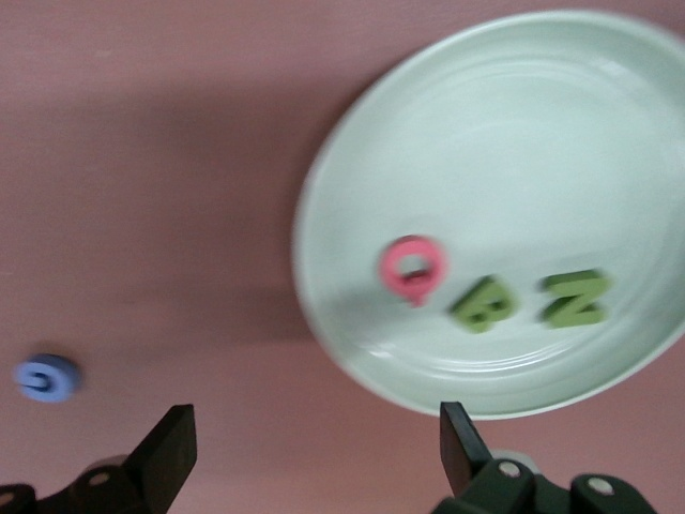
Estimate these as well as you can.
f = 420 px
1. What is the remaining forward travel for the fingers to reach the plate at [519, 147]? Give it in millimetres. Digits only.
37
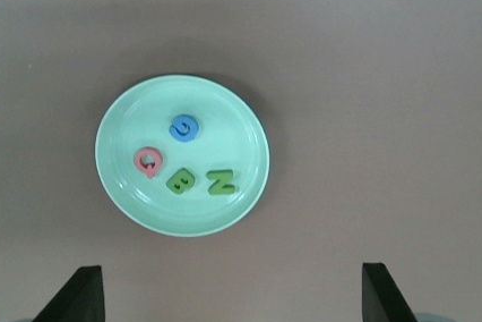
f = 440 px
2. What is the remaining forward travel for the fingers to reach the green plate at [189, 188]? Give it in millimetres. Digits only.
363
